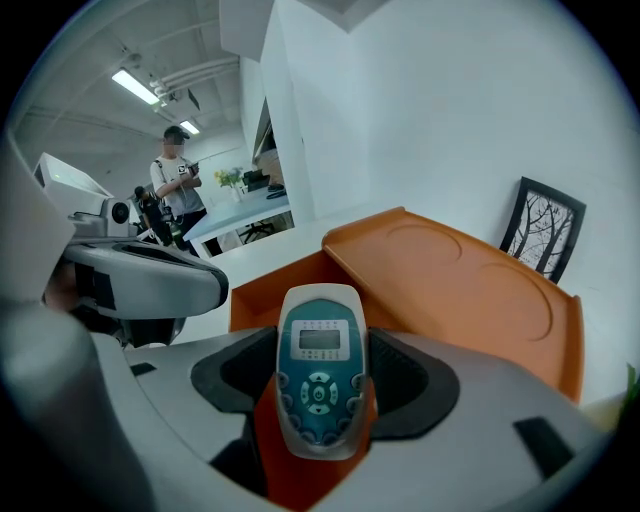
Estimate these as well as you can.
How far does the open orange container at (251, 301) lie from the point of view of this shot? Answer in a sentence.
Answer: That's 16.4cm.
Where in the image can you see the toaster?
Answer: This image doesn't seem to have a toaster in it.
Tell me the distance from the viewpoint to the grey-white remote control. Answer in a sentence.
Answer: The grey-white remote control sits about 7.7cm away.
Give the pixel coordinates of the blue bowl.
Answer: I don't see a blue bowl.
